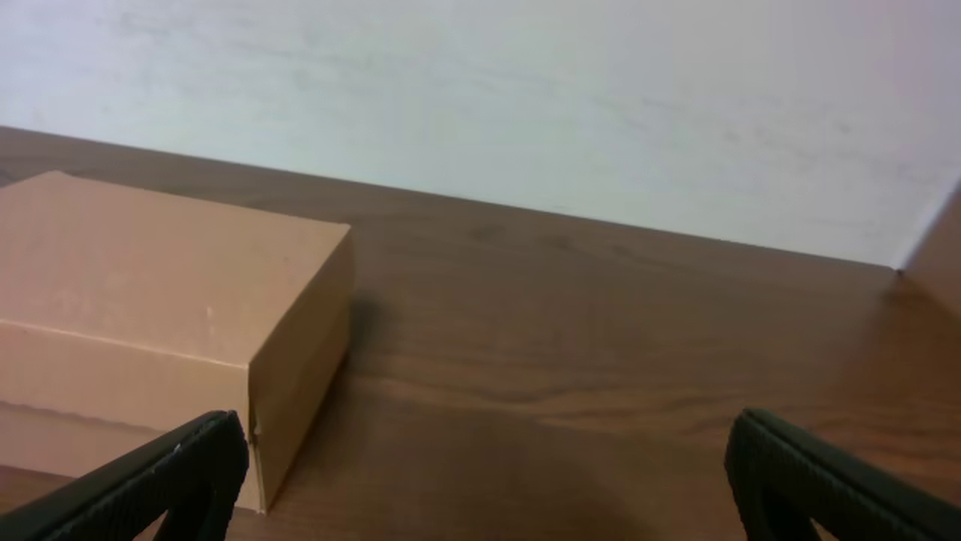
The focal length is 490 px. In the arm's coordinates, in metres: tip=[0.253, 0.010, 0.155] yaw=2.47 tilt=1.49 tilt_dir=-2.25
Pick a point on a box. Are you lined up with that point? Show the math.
Box: pixel (174, 295)
Spot straight below the gripper: below the picture
Offset right in the picture ≈ -0.130 m
Offset up in the picture ≈ 0.117 m
Picture right, in the arm's axes = (cos(yaw), sin(yaw)) = (cos(2.47), sin(2.47)) = (-0.783, 0.622)
Picture up, in the arm's axes = (-sin(yaw), cos(yaw)) = (-0.622, -0.783)
Move = offset right * picture right + offset up * picture up = -0.130 * (-0.783, 0.622) + 0.117 * (-0.622, -0.783) = (0.029, -0.172) m
New position = tip + move = (0.253, 0.010) + (0.029, -0.172) = (0.282, -0.162) m
Length of the move = sqrt(0.029^2 + (-0.172)^2) = 0.174 m
Lined up (within 0.02 m)? 0.174 >= 0.02, so no
